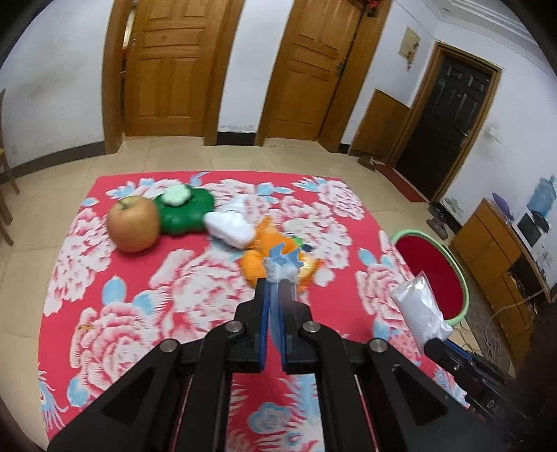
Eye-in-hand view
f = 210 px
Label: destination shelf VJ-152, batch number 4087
how much deeper in the frame is point (x=244, y=147) than point (x=195, y=279)
I need it in feet. No need to be exact.
5

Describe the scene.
A gripper reaches over a table covered with a red, flower-patterned cloth, with several colorful items grouped on it. Around it are a tiled floor, wooden doors or panels and white walls. A round bin stands to the right of the table.

Guess how far point (x=230, y=116) is from the lens. I need it in feet. No need to be exact.
5

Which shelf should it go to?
VJ-152

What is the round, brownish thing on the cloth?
A ball-like object, possibly a fruit

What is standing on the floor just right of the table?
A round bin

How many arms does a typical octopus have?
Eight

